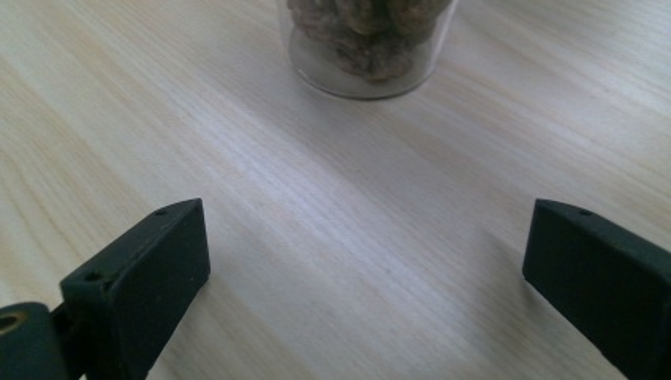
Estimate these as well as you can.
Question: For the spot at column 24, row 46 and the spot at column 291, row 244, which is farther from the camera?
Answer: the spot at column 24, row 46

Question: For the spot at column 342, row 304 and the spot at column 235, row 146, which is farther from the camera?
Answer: the spot at column 235, row 146

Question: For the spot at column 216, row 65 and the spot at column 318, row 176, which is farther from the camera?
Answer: the spot at column 216, row 65

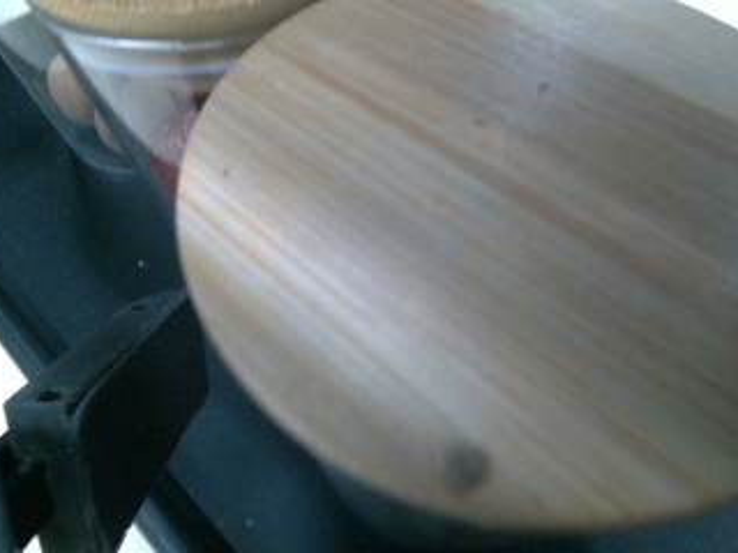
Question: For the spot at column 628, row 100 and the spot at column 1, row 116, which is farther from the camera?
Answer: the spot at column 1, row 116

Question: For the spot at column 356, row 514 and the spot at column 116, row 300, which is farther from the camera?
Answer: the spot at column 116, row 300

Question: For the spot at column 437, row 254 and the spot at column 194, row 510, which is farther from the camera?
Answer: the spot at column 194, row 510

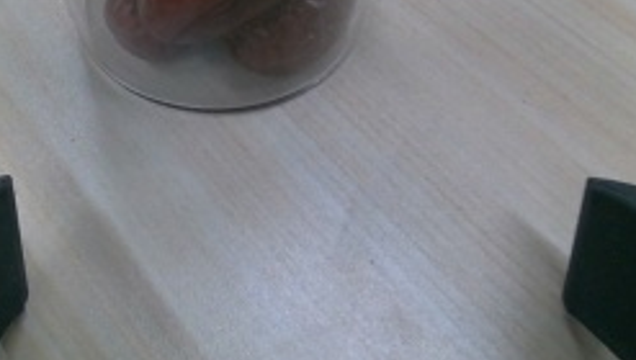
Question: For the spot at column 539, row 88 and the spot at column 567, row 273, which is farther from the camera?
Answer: the spot at column 539, row 88

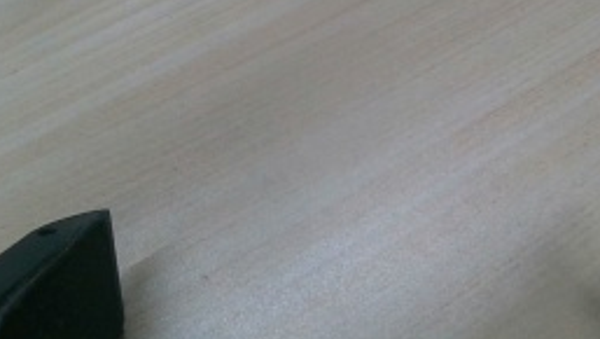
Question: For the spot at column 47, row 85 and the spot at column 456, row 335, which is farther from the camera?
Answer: the spot at column 47, row 85

